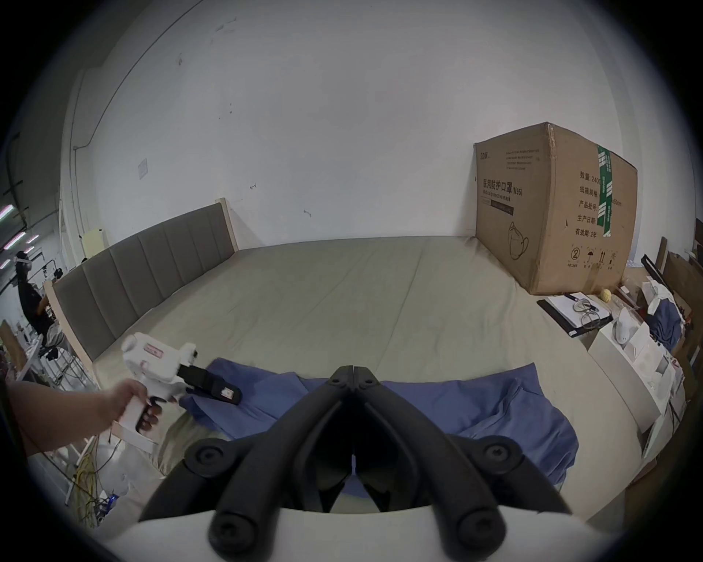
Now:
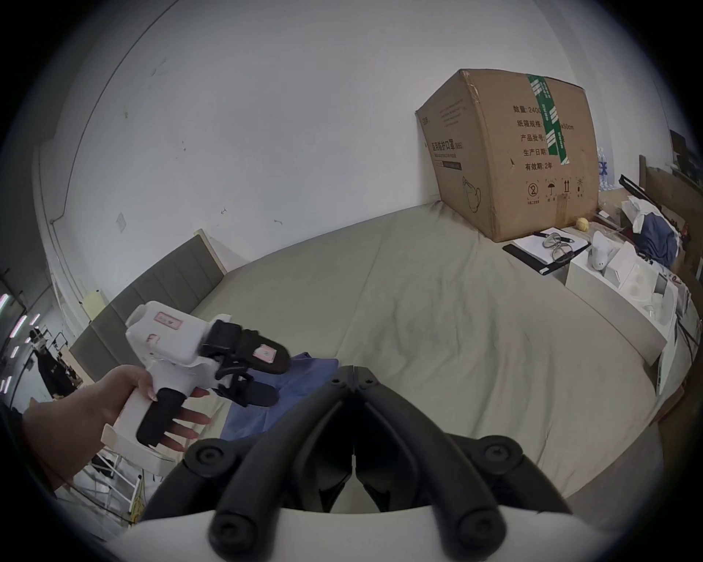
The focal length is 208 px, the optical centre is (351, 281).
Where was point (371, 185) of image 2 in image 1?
[412, 203]
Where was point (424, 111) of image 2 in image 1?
[486, 146]
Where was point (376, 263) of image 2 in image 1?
[413, 285]
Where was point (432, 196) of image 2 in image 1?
[467, 230]
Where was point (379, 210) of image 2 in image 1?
[413, 230]
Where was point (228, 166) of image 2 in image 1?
[272, 142]
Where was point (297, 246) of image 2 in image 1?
[321, 244]
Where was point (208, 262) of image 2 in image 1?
[222, 234]
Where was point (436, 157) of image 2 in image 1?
[484, 194]
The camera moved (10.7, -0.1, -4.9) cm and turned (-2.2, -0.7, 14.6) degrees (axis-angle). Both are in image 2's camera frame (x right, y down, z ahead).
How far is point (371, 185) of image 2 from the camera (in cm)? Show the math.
In image 1: (412, 203)
Lens distortion: too large to triangulate
Depth by eye: about 102.8 cm
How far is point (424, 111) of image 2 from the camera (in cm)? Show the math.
In image 1: (486, 146)
Lens distortion: too large to triangulate
Depth by eye: about 67.6 cm
